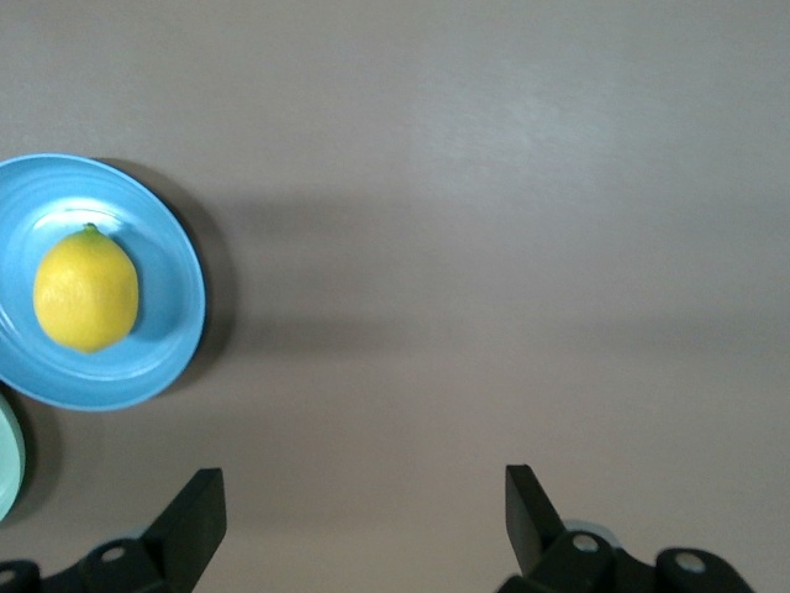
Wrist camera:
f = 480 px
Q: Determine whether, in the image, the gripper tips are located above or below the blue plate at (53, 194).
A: The gripper tips appear below the blue plate at (53, 194) in the image.
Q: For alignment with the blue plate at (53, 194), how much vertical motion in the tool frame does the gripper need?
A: The blue plate at (53, 194) is 11.5 centimetres up.
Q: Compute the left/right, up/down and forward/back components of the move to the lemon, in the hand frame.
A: 19.9 centimetres to the left, 4.5 centimetres up and 16.6 centimetres forward in the hand's frame.
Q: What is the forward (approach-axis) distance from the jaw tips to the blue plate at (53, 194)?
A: Something like 20.7 centimetres.
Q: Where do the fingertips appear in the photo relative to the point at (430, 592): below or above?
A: The fingertips appear above the point at (430, 592) in the photo.
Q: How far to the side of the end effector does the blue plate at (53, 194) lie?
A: From here, 24.5 centimetres to the left.
